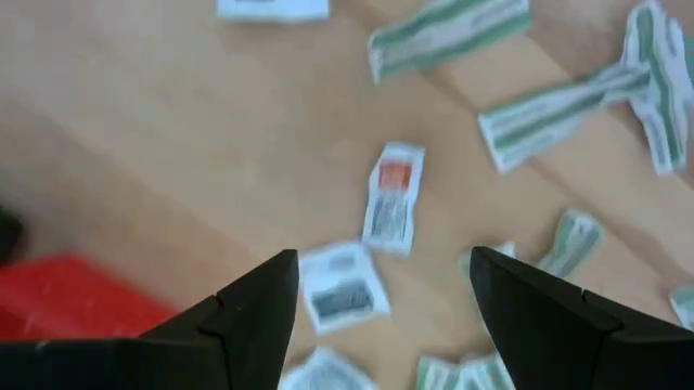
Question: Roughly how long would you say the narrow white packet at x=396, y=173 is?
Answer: Approximately 6.4 cm.

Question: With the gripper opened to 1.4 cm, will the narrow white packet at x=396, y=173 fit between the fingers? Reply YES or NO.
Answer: NO.

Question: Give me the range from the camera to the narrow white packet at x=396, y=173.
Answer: The camera is 19.7 cm from the narrow white packet at x=396, y=173.

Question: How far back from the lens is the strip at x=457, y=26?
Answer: The strip at x=457, y=26 sits about 17.1 cm away.

